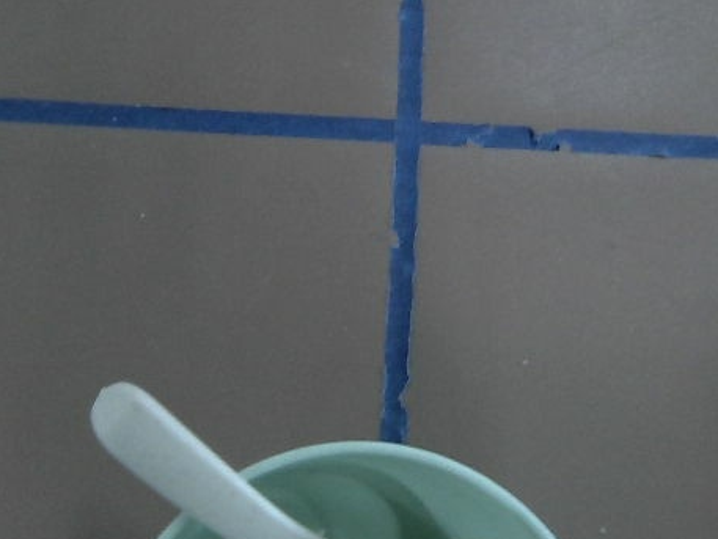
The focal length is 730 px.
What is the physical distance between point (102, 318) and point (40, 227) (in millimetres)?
44

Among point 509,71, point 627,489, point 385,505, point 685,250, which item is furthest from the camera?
point 509,71

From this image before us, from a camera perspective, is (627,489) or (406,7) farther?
(406,7)

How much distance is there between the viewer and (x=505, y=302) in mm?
267

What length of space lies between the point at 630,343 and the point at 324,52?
164mm

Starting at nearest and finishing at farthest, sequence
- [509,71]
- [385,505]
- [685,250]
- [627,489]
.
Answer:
[385,505] < [627,489] < [685,250] < [509,71]

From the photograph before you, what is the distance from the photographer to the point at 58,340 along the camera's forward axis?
0.27 meters

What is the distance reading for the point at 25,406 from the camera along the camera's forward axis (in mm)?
265

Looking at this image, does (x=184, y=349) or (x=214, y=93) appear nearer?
(x=184, y=349)

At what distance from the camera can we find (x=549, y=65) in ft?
0.95

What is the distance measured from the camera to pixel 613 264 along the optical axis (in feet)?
0.88

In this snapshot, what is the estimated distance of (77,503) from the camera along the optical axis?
0.26 metres

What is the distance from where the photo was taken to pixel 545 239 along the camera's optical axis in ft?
0.89

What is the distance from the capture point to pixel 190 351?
0.875 feet

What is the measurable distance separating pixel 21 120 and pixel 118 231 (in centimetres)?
6.1

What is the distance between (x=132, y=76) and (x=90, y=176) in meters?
0.04

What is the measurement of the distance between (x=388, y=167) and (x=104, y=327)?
121 millimetres

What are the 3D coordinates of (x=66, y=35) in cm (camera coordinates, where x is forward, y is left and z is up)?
(30.0, 11.6, 9.3)

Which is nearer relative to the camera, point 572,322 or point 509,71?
point 572,322

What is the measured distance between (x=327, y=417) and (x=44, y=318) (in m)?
0.11

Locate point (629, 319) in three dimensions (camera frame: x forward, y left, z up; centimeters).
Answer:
(26.3, -10.0, -1.9)

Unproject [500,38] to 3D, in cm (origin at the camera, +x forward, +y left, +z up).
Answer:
(29.3, -5.7, 9.3)

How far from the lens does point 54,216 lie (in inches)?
11.09
